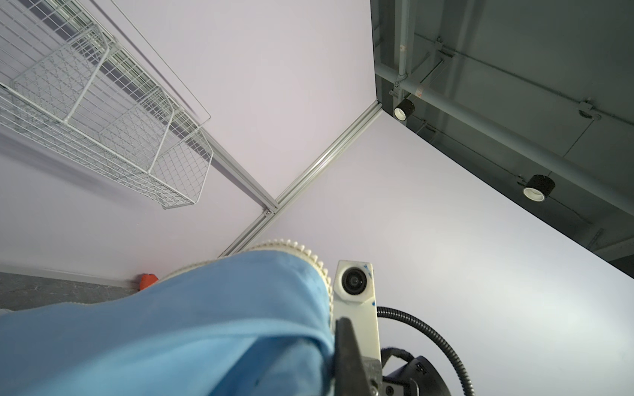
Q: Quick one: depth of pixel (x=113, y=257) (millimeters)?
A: 612 mm
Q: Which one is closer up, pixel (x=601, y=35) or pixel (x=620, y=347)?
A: pixel (x=620, y=347)
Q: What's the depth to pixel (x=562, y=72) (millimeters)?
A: 2092 mm
